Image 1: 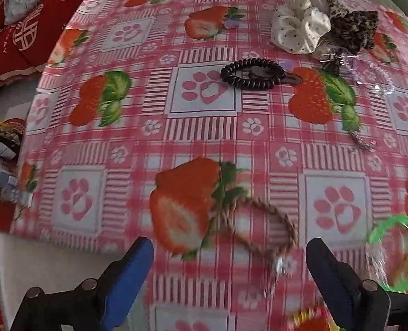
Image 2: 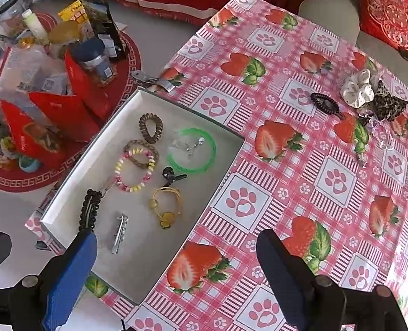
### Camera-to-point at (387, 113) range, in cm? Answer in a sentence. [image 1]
From the lens, the point at (387, 113) is about 18.5 cm away.

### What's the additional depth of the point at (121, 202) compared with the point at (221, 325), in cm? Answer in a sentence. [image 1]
With the point at (221, 325) set to zero depth, the point at (121, 202) sits at 4.5 cm.

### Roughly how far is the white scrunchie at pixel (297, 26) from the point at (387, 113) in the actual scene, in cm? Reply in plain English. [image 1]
Straight-line distance, the white scrunchie at pixel (297, 26) to the point at (387, 113): 14.8 cm.

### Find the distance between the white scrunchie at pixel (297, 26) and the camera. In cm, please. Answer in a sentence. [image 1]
The depth at the white scrunchie at pixel (297, 26) is 20.2 cm.

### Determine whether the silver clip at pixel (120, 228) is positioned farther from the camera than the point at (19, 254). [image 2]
No.

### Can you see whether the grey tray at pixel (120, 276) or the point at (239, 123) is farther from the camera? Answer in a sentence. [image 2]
Measured from the camera, the farther of the grey tray at pixel (120, 276) and the point at (239, 123) is the point at (239, 123).

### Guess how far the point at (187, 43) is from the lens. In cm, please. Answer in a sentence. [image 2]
The z-distance from the camera to the point at (187, 43) is 48.0 cm.

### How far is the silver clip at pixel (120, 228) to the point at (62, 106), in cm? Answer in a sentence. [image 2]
The straight-line distance between the silver clip at pixel (120, 228) and the point at (62, 106) is 34.4 cm.

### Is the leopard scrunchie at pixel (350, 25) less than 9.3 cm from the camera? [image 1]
No.

